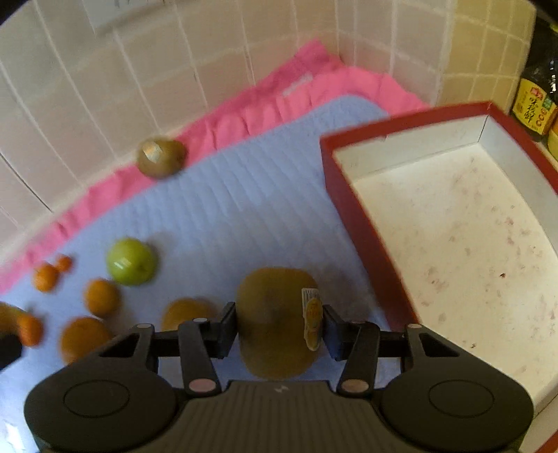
* **range delta the green apple near (131, 261) minus the red box near (352, 206):** 2.8 centimeters
* **range to the stickered kiwi near (276, 321):** 11.5 centimeters
* **the spot at (331, 219) to the green apple near (131, 261) straight line:** 18.7 centimeters
* **the spot at (336, 60) depth value:** 30.6 centimeters
* **nearer the camera, the spot at (331, 219) or the spot at (226, 319):** the spot at (226, 319)
